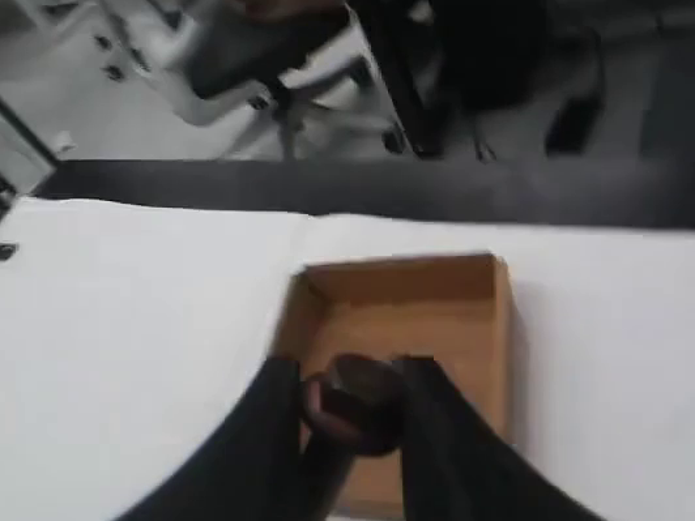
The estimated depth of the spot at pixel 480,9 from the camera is 147.6 centimeters.
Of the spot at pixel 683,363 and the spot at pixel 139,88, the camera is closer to the spot at pixel 683,363.
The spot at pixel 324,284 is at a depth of 47.8 centimeters.
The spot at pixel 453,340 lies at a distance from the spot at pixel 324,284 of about 10.6 centimeters.
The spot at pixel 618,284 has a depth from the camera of 41.8 centimeters.
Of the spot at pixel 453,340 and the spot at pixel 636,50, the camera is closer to the spot at pixel 453,340.
